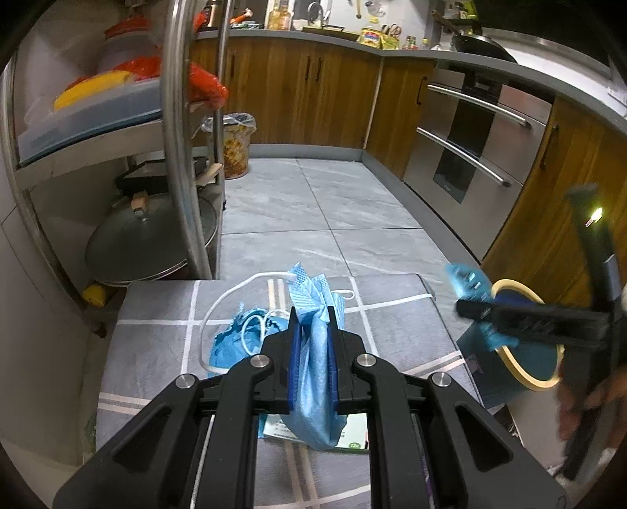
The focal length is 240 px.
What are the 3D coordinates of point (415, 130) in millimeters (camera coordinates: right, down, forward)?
(488, -587, 937)

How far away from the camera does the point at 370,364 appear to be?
0.074m

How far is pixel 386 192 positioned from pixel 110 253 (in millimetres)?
1236

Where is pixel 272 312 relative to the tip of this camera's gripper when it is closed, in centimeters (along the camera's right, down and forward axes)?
(-5.3, 4.2, 19.7)

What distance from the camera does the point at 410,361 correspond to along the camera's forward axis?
11.44 inches

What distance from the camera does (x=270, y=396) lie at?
6.5 centimetres

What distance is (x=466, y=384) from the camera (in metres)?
0.257

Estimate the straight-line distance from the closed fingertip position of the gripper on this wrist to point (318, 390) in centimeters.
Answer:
4.9

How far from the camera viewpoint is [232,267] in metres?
0.694

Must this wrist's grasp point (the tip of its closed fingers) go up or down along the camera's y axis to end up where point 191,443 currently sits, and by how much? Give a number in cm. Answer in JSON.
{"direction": "down", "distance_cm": 1.9}

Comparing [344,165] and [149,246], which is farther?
[344,165]

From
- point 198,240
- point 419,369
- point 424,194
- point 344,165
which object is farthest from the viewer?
point 344,165

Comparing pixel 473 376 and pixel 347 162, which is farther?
pixel 347 162

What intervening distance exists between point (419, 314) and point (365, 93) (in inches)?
53.75

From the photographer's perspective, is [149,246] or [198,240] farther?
[149,246]

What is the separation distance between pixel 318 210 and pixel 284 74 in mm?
813

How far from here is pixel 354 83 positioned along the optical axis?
3.690ft

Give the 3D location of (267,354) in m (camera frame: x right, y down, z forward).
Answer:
(-0.017, 0.037, 0.085)

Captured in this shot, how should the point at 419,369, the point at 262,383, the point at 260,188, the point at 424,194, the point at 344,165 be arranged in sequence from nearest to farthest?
1. the point at 262,383
2. the point at 419,369
3. the point at 424,194
4. the point at 260,188
5. the point at 344,165

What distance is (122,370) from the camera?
0.213 meters

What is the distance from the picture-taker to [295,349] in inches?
3.54

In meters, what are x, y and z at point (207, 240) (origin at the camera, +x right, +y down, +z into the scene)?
(-0.197, -0.032, 0.428)

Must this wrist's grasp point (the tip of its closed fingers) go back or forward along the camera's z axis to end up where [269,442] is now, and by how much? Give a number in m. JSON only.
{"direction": "forward", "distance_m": 0.069}

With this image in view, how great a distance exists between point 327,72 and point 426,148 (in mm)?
711

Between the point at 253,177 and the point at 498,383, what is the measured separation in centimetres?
124.8

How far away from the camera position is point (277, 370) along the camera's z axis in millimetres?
77

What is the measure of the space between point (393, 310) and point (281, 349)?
0.304 m
